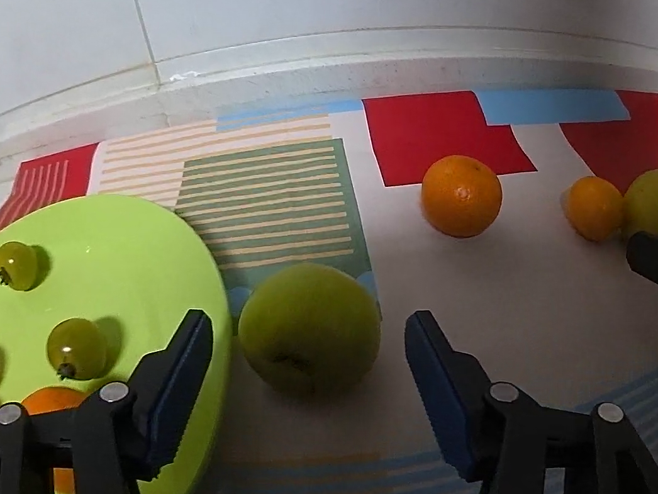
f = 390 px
The width of the green apple at <311, 323> is 4.6 centimeters.
The distance from the lime green plate at <129, 266> to the green apple at <311, 323> is 11.4 centimeters.
Of the lime green plate and the green apple at <311, 323>, the one in front from the camera's view is the green apple.
